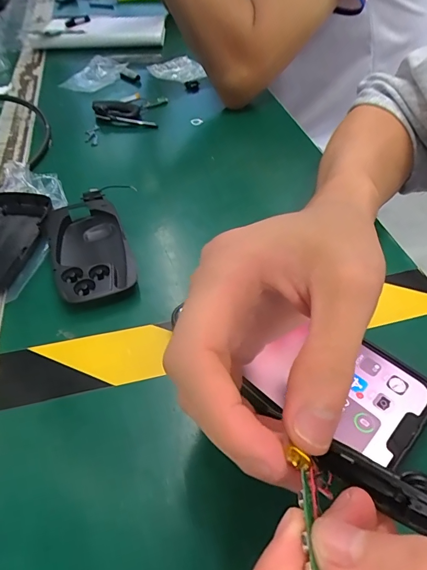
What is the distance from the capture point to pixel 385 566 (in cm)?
8.5

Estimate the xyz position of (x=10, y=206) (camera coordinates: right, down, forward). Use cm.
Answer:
(-17.6, -6.9, 32.7)

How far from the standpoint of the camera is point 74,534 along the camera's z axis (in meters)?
0.172

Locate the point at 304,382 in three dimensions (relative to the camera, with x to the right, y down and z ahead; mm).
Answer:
(31, 33, 126)

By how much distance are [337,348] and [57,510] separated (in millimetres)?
154

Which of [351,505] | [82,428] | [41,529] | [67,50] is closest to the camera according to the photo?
[351,505]

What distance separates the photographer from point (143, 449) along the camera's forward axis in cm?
19.7

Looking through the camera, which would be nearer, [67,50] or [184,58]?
[184,58]

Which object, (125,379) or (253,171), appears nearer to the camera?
(125,379)

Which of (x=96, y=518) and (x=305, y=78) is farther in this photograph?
(x=305, y=78)

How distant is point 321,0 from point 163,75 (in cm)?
23.0

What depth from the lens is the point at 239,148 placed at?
0.529m

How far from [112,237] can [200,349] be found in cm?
20.2

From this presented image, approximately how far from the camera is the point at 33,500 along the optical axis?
18.2 centimetres

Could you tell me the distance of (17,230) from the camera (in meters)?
0.321

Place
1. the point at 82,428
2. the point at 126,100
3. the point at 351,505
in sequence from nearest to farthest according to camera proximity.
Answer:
the point at 351,505 → the point at 82,428 → the point at 126,100

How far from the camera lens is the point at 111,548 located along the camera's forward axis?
0.168m

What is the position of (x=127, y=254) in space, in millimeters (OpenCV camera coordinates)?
(-64, -23, 281)

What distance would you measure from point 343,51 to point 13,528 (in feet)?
2.052

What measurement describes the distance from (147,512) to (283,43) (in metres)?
0.450

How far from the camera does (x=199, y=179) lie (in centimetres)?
54.9

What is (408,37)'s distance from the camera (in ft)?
1.691

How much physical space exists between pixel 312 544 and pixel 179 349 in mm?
64
